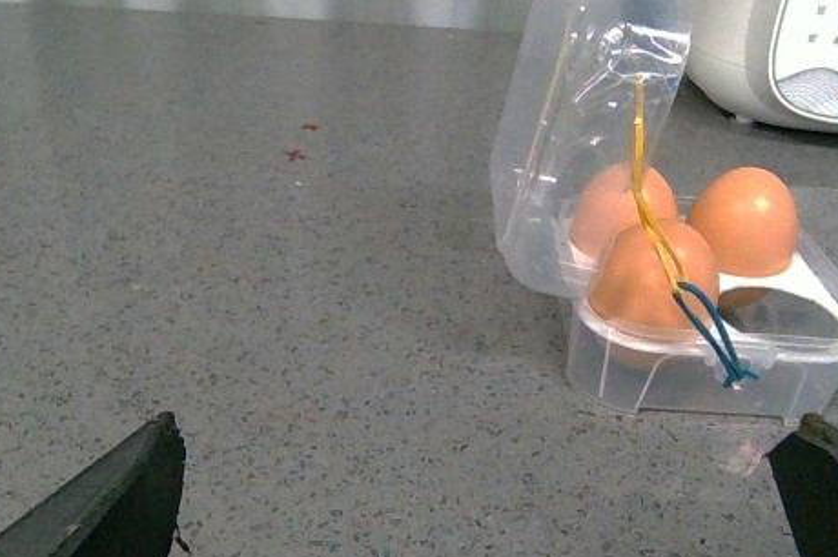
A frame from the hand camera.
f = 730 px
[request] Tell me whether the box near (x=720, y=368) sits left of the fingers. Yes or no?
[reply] no
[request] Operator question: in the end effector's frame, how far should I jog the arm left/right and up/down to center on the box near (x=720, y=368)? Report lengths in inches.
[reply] 3.4 inches right / 2.6 inches down
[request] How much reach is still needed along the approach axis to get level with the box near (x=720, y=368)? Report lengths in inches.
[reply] 4.2 inches
